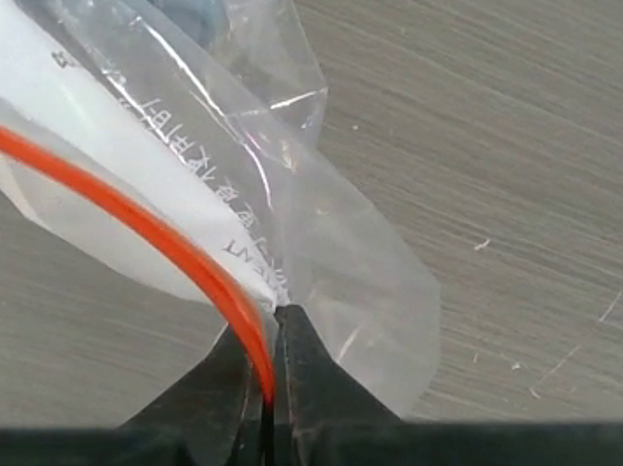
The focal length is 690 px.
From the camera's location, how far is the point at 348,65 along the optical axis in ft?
1.374

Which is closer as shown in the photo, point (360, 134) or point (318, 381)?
point (318, 381)

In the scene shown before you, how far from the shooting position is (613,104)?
1.577 ft

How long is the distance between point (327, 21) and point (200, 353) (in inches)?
8.50

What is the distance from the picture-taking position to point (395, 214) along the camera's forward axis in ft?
1.309

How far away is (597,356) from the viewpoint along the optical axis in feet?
1.359

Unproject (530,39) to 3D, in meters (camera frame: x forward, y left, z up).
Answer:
(0.474, -0.149, 0.132)

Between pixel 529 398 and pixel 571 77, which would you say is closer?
pixel 529 398

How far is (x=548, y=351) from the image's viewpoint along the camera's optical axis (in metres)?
0.405

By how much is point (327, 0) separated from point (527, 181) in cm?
16.8

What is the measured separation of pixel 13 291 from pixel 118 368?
0.062 meters

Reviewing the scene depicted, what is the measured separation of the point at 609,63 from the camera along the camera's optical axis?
0.492 meters

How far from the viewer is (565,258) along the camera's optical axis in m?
0.428

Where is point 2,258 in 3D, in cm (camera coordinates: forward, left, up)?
(32.1, 14.7, -1.2)

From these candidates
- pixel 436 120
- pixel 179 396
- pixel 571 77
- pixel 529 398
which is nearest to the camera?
pixel 179 396

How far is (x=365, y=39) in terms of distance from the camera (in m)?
0.429

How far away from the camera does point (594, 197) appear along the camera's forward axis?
450 mm

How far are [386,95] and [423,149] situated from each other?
4.0 centimetres

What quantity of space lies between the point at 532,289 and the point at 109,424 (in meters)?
0.251

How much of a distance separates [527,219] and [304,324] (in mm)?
329

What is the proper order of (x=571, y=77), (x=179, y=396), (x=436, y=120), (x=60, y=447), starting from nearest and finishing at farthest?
(x=60, y=447) < (x=179, y=396) < (x=436, y=120) < (x=571, y=77)

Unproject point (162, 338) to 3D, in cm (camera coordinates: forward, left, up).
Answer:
(33.5, 7.3, -5.2)

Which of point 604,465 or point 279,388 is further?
point 279,388
